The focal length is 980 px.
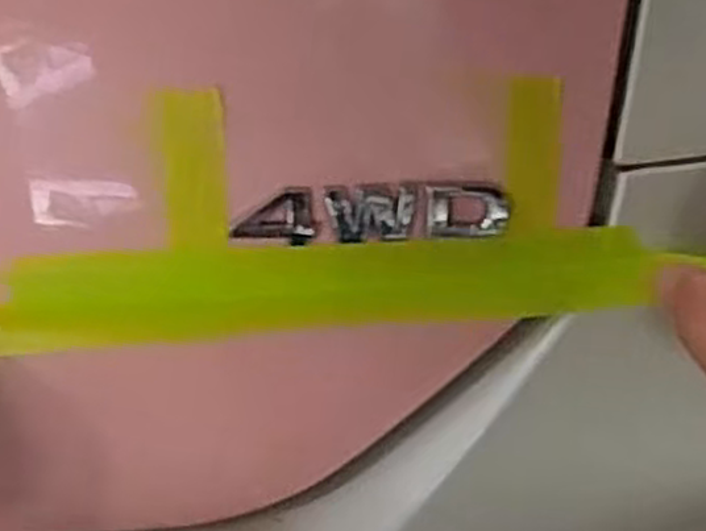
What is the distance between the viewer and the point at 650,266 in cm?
33.0

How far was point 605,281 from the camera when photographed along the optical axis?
326mm

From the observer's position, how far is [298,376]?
1.148 ft

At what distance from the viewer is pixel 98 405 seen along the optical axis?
33.8cm

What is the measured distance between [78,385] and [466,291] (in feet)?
0.443

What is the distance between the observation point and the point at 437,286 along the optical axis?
0.315 metres

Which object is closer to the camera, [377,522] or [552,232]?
[552,232]

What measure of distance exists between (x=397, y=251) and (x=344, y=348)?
5.5cm

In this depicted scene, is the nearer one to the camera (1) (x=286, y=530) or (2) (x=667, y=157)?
(2) (x=667, y=157)

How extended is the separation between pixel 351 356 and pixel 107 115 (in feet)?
1.909

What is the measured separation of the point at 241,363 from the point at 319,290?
52 mm

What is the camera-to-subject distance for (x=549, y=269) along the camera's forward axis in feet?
1.046

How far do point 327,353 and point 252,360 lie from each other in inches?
1.05

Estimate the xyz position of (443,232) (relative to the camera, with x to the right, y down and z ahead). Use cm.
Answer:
(2.9, -1.0, 31.0)

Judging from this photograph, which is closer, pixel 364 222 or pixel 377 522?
pixel 364 222

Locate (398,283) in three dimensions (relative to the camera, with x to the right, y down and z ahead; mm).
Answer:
(15, 6, 313)

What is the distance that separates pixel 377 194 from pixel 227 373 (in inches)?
3.54

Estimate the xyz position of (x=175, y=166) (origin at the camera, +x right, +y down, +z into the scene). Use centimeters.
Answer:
(-5.3, -3.0, 29.3)

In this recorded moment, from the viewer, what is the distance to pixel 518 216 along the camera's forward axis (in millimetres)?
314

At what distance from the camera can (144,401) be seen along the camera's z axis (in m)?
0.343

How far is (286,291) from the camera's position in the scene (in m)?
0.308
